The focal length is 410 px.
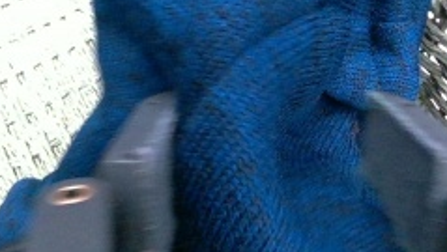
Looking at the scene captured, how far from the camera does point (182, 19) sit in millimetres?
107

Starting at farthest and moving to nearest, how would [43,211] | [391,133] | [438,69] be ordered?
1. [438,69]
2. [391,133]
3. [43,211]

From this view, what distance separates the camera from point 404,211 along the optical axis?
0.081m

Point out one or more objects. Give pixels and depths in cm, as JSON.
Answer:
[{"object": "blue cloth", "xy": [255, 60], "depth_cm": 11.0}]

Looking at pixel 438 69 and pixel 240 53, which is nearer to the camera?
pixel 240 53

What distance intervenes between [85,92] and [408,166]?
0.610ft

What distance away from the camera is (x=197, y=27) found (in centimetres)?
10.7

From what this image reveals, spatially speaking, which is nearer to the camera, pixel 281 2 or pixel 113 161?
pixel 113 161

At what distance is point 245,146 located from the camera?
0.090 metres

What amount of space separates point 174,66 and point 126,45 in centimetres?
1.5

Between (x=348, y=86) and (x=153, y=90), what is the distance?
0.053 meters

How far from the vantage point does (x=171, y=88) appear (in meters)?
0.098

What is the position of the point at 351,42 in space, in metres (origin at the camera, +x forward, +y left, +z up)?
(0.112, -0.036, 0.024)

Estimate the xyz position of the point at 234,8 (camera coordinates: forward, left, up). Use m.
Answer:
(0.106, -0.003, 0.031)

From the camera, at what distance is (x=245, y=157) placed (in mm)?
90

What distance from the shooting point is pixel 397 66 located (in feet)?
0.390

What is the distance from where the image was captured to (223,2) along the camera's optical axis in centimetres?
10.6

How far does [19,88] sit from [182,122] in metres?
0.172
